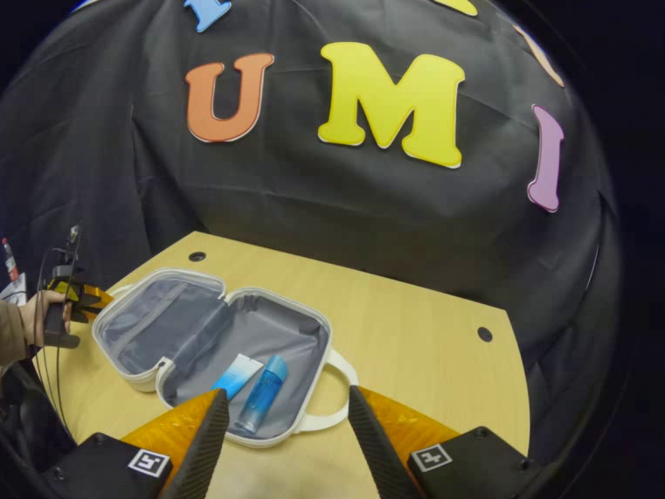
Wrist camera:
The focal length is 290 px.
(1) Which is further into the scene, the point at <85, 415> or the point at <393, 222>?
Solution: the point at <393, 222>
(2) What's the distance from my viewpoint to the point at <316, 473> (centimetres)?
Solution: 26.2 centimetres
(3) hey which is further back, the point at <162, 236> or the point at <105, 166>
Solution: the point at <162, 236>
